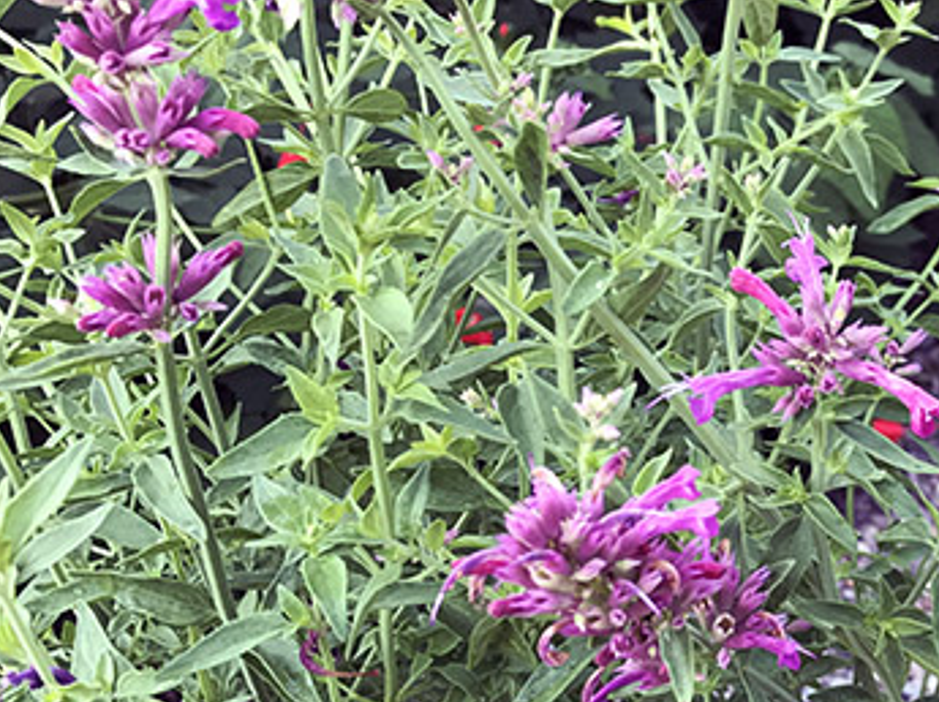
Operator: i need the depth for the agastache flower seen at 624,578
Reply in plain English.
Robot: The range from the camera to the agastache flower seen at 624,578 is 0.572 m.
